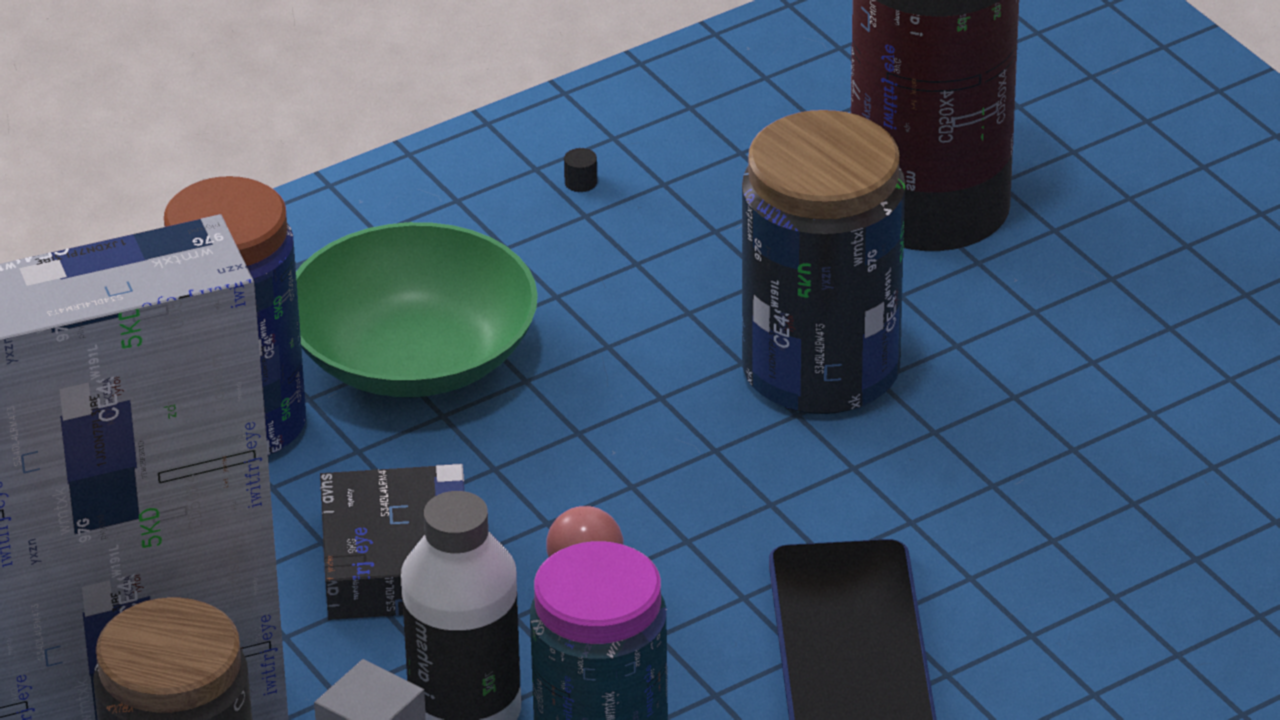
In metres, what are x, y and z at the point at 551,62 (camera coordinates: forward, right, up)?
(4.261, -0.075, 0.253)

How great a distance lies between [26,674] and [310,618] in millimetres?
184

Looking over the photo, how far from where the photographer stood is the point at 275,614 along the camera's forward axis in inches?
93.49

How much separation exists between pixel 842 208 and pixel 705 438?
6.04 inches

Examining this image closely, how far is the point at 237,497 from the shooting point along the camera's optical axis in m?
2.32

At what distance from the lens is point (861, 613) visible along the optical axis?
2.46 metres

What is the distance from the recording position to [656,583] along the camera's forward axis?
2.33m

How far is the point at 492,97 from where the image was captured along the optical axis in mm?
4223

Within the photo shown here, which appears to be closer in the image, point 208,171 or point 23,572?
point 23,572

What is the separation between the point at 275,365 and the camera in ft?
8.32

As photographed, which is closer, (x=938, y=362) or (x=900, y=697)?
(x=900, y=697)

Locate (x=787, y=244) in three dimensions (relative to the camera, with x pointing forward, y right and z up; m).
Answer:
(2.522, 0.074, 0.058)

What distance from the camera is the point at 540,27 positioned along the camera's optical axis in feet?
14.11

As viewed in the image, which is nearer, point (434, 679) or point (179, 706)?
point (179, 706)

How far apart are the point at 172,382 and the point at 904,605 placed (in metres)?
0.41

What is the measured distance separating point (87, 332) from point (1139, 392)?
62.9cm

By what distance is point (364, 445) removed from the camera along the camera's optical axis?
2580mm

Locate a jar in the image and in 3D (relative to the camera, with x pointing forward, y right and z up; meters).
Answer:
[822, 262], at (2.524, 0.092, 0.049)
